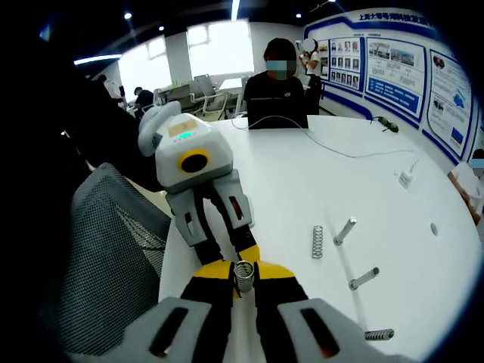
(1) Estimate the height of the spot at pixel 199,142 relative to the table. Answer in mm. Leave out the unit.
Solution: 169
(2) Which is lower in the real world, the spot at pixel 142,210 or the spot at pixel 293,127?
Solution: spot at pixel 293,127
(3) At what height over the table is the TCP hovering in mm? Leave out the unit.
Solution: 89
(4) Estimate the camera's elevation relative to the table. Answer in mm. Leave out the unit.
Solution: 219
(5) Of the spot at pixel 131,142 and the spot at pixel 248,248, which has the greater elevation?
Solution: spot at pixel 131,142
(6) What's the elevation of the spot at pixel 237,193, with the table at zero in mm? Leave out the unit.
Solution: 102
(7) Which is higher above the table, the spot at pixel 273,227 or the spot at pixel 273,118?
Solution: spot at pixel 273,118
